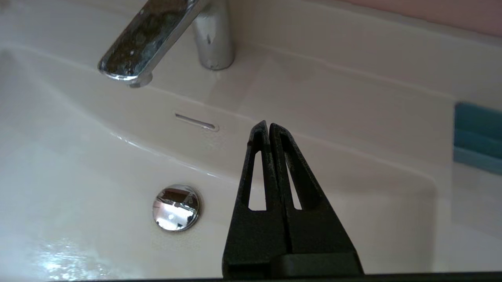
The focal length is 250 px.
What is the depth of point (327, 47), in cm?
30.1
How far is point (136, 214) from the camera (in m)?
0.361
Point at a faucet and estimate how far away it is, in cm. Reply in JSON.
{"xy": [157, 35], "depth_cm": 21.1}
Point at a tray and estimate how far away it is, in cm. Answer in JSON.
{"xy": [478, 137], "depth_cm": 31.7}
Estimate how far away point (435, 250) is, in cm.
23.1
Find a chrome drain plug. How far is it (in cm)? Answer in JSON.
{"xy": [176, 208], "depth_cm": 35.7}
